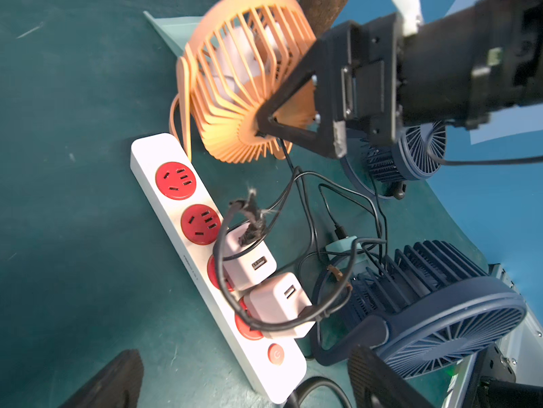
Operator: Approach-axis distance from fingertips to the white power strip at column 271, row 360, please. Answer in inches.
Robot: around 2in
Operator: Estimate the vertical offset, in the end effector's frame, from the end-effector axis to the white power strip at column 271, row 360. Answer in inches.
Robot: down by 4in
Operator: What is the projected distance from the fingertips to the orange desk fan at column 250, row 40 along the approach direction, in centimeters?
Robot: around 14cm
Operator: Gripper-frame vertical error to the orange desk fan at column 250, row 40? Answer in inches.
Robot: up by 5in
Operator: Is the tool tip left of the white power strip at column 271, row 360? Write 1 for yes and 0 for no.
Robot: 1
